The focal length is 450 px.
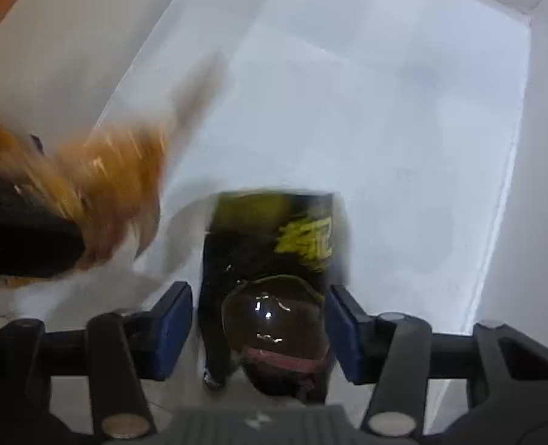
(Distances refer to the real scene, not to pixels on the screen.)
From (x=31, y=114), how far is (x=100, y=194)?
67 millimetres

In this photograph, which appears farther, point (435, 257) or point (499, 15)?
point (499, 15)

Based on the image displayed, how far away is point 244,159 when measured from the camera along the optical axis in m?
0.218

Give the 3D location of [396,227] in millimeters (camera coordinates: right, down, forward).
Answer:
(58, 3, 212)

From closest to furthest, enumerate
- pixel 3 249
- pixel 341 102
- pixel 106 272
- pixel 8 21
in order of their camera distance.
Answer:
pixel 3 249 → pixel 8 21 → pixel 106 272 → pixel 341 102

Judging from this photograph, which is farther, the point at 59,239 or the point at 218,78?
the point at 218,78

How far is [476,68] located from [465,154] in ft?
0.182

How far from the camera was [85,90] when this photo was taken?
19.5 centimetres

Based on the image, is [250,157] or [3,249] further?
[250,157]

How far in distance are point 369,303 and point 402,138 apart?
84 millimetres

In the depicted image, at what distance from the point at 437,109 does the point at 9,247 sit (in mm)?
208

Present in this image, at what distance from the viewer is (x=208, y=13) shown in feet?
0.770

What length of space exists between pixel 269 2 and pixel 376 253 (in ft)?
0.492

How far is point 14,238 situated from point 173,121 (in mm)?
137

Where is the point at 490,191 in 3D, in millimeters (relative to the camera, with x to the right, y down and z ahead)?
(112, -14, 216)

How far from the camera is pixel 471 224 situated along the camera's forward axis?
21.3 centimetres

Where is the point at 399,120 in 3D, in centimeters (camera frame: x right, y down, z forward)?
(6.4, -5.1, 22.3)

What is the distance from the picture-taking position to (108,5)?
0.585 feet

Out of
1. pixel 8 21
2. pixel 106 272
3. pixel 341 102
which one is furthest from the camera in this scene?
pixel 341 102

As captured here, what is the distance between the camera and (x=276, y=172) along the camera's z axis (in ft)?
0.711

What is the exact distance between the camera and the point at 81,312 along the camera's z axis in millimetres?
198

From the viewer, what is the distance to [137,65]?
22.7cm

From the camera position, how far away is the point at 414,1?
0.239m
